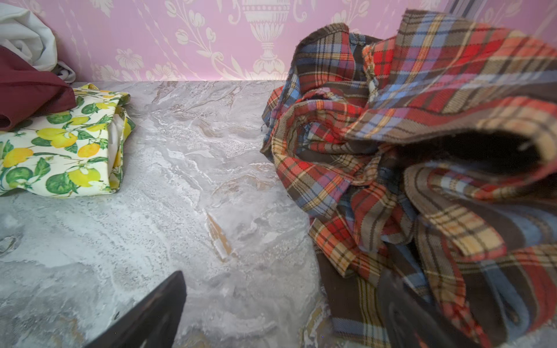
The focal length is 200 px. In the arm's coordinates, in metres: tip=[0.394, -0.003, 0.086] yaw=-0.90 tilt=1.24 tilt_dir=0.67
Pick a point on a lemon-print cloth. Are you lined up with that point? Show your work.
Lemon-print cloth: at (61, 151)
Spot straight below the gripper: (277, 313)
Error right in the image ≈ -0.233 m
Error up in the image ≈ 0.131 m
Image right, in the arm's axes = (cos(yaw), sin(yaw)) = (cos(-0.90), sin(-0.90)) = (0.622, -0.783)
Image up, in the arm's axes = (-sin(yaw), cos(yaw)) = (0.783, 0.622)
Move = error right * image right + error up * image up = -0.233 * (0.622, -0.783) + 0.131 * (0.783, 0.622) = (-0.042, 0.264) m
New position = tip + move = (0.394, -0.003) + (-0.042, 0.264) = (0.352, 0.261) m
Distance to move = sqrt((-0.042)^2 + 0.264^2) = 0.267 m
Lined up (within 0.02 m)? 0.267 >= 0.02, so no
